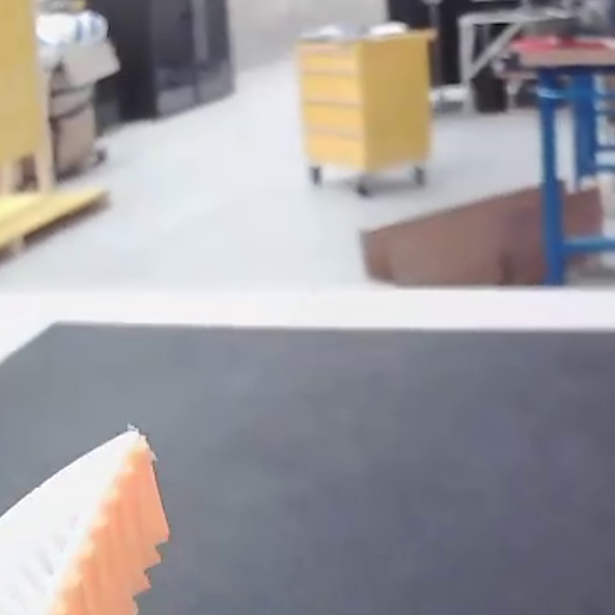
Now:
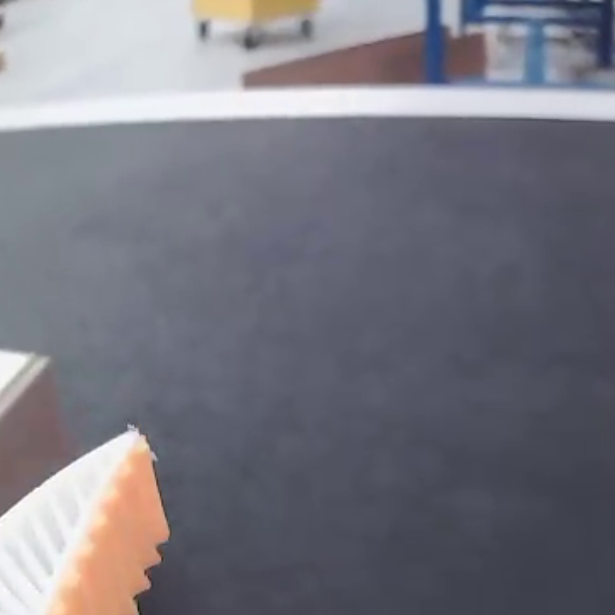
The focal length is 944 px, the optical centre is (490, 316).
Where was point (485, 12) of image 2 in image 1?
[598, 160]
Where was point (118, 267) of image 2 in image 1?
[271, 501]
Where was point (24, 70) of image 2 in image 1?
[131, 208]
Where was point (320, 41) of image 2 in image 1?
[434, 190]
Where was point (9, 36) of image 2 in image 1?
[113, 171]
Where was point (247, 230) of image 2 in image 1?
[394, 464]
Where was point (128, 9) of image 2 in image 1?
[236, 148]
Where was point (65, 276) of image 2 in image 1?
[218, 507]
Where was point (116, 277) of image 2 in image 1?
[270, 512]
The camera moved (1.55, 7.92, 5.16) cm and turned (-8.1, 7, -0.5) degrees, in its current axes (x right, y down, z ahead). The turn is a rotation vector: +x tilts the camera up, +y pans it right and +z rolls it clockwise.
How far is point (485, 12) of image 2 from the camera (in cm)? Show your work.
Match in image 1: (598, 160)
Lens distortion: too large to triangulate
Estimated depth ≈ 404.9 cm
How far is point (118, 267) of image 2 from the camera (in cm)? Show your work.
Match in image 1: (271, 501)
Lens distortion: too large to triangulate
Estimated depth ≈ 63.4 cm
